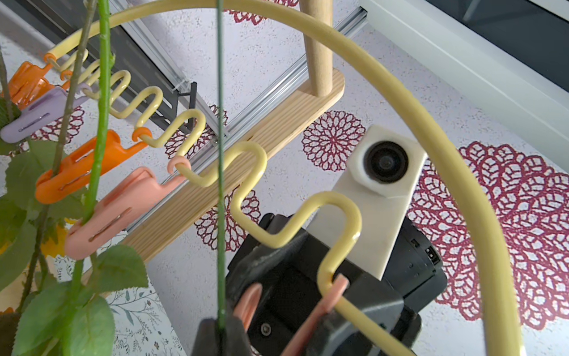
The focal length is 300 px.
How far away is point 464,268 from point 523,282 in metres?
0.100

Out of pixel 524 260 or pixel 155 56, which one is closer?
pixel 155 56

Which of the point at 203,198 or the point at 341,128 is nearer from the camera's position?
the point at 203,198

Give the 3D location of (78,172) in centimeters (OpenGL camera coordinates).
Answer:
(-12.5, 0.3, -16.2)

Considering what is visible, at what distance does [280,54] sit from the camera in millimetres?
804

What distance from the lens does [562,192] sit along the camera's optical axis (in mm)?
760

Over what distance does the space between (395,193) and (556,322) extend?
29.39 inches

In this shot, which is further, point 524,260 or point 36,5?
point 524,260

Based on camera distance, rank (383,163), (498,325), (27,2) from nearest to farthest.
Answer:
(498,325) → (383,163) → (27,2)

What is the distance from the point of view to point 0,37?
33.7 cm

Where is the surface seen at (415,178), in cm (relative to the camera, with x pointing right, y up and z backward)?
(6.5, 0.0, -17.2)

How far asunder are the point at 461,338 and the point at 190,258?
0.662m

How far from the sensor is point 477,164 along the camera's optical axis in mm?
799

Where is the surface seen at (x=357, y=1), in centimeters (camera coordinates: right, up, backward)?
(19.2, 46.2, -86.8)

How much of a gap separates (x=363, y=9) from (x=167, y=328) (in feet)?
3.225

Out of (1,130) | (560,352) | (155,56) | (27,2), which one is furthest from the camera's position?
(560,352)

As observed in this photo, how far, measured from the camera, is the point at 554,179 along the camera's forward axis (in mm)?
768

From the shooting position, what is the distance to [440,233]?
0.772 meters

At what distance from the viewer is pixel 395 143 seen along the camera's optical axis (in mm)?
176

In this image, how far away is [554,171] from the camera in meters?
0.771

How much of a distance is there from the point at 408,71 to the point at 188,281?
82.2 cm

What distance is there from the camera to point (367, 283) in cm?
16.1

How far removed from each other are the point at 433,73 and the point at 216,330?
3.031ft
